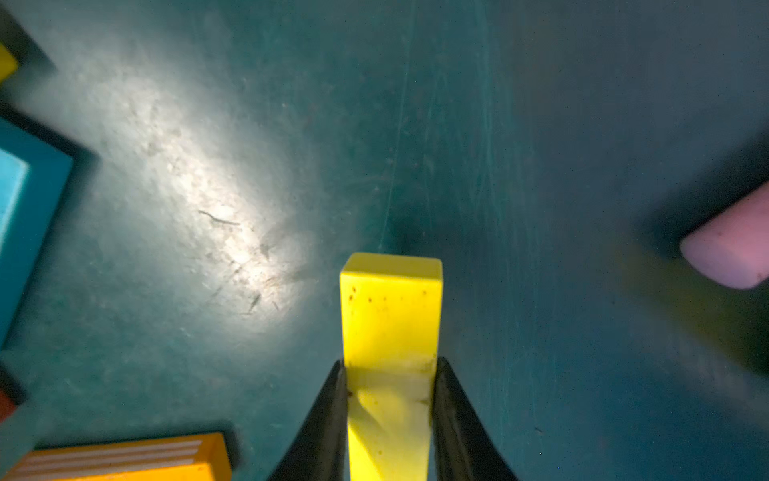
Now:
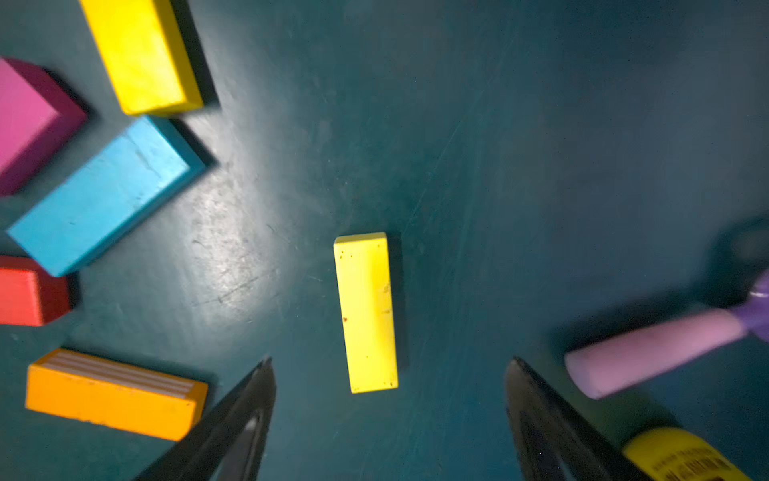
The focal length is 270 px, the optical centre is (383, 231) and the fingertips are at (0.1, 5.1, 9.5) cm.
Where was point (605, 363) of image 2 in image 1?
[754, 232]
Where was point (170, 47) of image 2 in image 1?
out of view
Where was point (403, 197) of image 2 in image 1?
[377, 95]
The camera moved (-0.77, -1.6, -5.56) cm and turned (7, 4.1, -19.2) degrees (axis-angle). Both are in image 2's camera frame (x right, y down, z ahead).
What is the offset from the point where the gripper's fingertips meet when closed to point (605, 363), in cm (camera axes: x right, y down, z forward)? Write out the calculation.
In image 1: (754, 232)
Lens distortion: small
With the camera's turn undone = (754, 232) rotated by (-7, -4.1, 19.2) degrees = (690, 376)
Parallax in x = 690 - 605 = 85 px
Pixels from centre = 690 - 383 = 307 px
Depth = (focal length * move right - pixels from centre * move ahead) / parallax = (270 * (-0.77) - 307 * (-5.56)) / 85 = (-207.9 - (-1706.92)) / 85 = 1499.02 / 85 = 17.6 cm
Right of the camera: about 14.5 cm
Down from the camera: about 8.1 cm
Offset = (right, down, depth) - fingertips = (14.5, 8.1, 17.6) - (0.1, 5.1, 9.5) = (14.4, 3.0, 8.1) cm
If I closed now, would that point be between the fingertips? no
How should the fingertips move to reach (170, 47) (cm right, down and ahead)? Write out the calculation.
In image 1: out of view, so can't triangulate
Depth by eye: about 12.6 cm
Right of the camera: about -10.0 cm
Down from the camera: about -8.0 cm
Offset = (right, down, depth) - fingertips = (-10.0, -8.0, 12.6) - (0.1, 5.1, 9.5) = (-10.1, -13.1, 3.1) cm
If I closed now, would that point be between the fingertips? no
